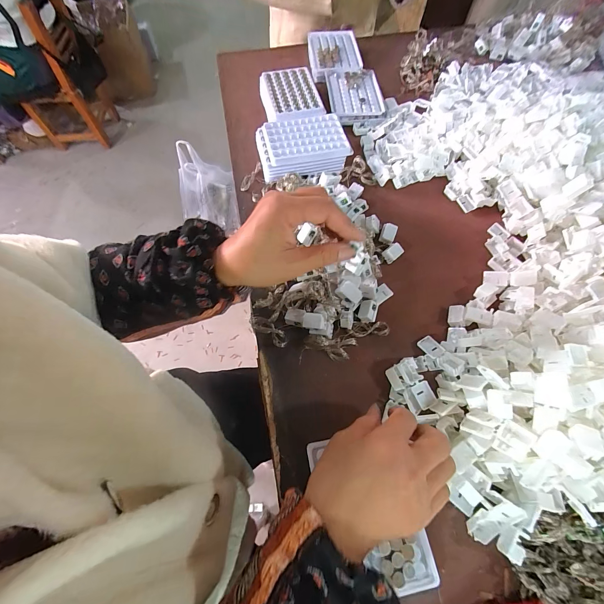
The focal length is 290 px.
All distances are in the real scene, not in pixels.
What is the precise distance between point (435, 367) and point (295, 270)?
21.2 cm

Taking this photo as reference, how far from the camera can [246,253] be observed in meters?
0.240

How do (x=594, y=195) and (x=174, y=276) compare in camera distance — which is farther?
(x=594, y=195)

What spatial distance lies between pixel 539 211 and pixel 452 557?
43.7 cm

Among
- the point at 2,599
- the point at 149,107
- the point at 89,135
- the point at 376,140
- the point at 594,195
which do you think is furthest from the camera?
the point at 149,107

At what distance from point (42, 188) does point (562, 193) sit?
214.9 cm

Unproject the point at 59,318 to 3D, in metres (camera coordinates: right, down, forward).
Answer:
(-0.159, 0.011, 0.189)

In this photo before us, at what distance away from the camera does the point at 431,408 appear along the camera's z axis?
31.5 cm

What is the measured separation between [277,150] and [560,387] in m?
0.448

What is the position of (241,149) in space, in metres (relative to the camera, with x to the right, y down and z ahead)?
(-0.109, -0.276, 0.521)

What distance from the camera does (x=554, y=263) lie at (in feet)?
1.206

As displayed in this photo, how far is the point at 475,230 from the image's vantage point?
431mm

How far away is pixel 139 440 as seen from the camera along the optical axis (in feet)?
0.693

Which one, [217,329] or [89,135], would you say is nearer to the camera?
[217,329]

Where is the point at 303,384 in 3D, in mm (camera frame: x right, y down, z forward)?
(1, 99, 345)

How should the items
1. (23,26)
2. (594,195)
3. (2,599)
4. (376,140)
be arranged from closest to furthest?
(2,599)
(594,195)
(376,140)
(23,26)

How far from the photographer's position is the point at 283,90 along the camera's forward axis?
53.5 cm

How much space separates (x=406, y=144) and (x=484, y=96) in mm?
198

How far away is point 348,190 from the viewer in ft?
1.436

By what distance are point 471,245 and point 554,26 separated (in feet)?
1.749

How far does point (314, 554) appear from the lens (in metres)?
0.184

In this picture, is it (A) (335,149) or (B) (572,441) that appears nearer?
(B) (572,441)

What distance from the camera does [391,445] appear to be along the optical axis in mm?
217
